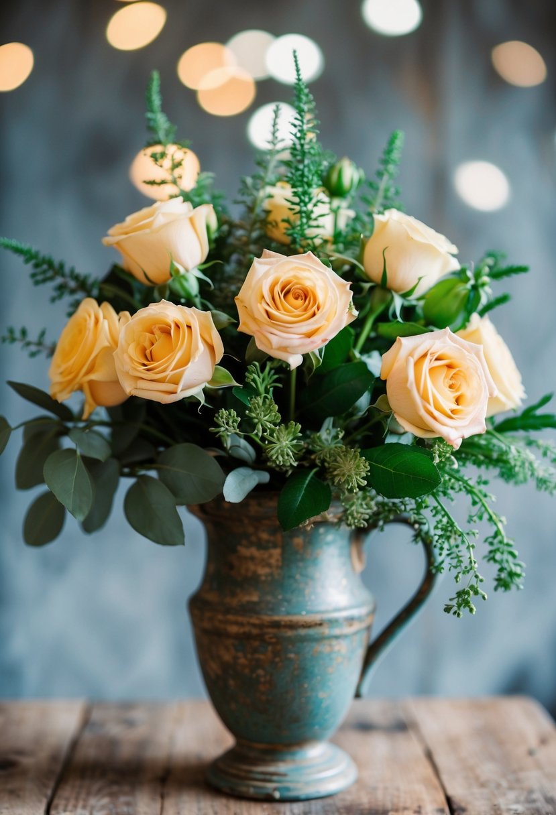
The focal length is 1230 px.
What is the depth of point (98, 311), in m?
0.743
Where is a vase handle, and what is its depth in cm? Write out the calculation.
Location: (406, 610)
Opposite edges: (359, 696), (422, 535)
Size in pixels = √((422 - 359)² + (696 - 535)²) = 173 px
Physical size ≈ 11.4 cm
Distance from the camera = focal length × physical size / size in pixels = 1230 × 11.4 / 173 = 81.1 cm
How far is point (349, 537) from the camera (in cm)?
78.2
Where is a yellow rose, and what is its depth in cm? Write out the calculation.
Location: (292, 305)
Opposite edges: (235, 301), (355, 309)
Size in pixels = √((355 - 235)² + (309 - 301)²) = 120 px
Physical size ≈ 6.6 cm
Distance from the camera = focal length × physical size / size in pixels = 1230 × 6.6 / 120 = 67.7 cm
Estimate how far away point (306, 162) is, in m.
0.754
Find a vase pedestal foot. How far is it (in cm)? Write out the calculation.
Location: (282, 771)
Opposite edges: (207, 773), (355, 769)
Size in pixels = √((355 - 207)² + (773 - 769)²) = 148 px
Physical size ≈ 9.4 cm
Distance from the camera = focal length × physical size / size in pixels = 1230 × 9.4 / 148 = 78.1 cm
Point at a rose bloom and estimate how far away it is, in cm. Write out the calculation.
Location: (438, 385)
Opposite edges: (397, 339), (479, 432)
Size in pixels = √((479 - 397)² + (432 - 339)²) = 124 px
Physical size ≈ 6.9 cm
Distance from the camera = focal length × physical size / size in pixels = 1230 × 6.9 / 124 = 68.4 cm
